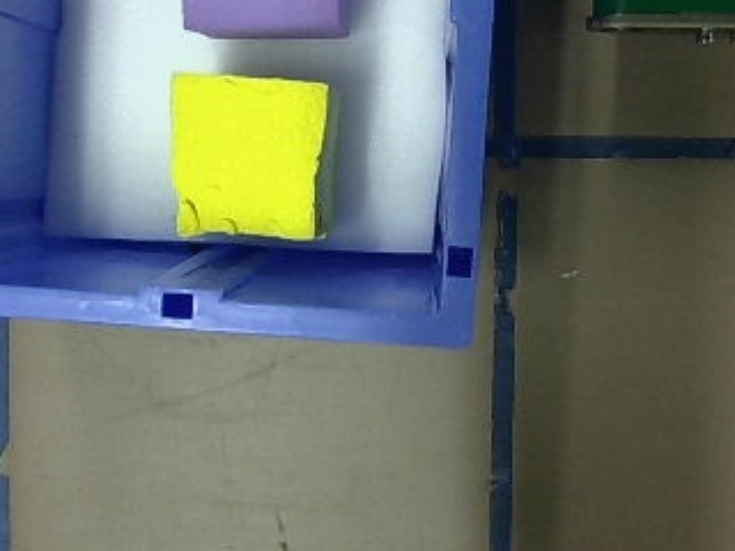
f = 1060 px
<question>Quick check: is the yellow block near column 253, row 154 narrow enough for fingers that open to 3cm?</question>
<answer>No.</answer>
<question>what sideways direction should the yellow block near column 253, row 154 move in to be centred in the image horizontally?</question>
<answer>right</answer>
